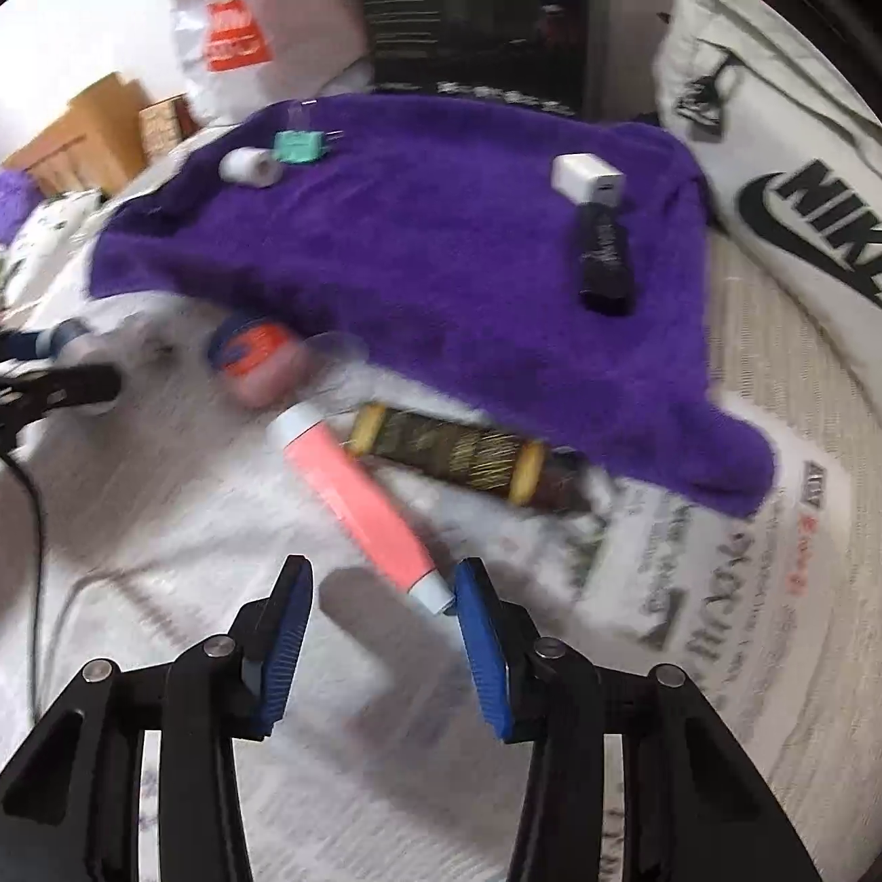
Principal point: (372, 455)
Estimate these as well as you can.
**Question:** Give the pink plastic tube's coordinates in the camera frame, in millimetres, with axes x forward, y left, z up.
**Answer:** (137, 15, -6)

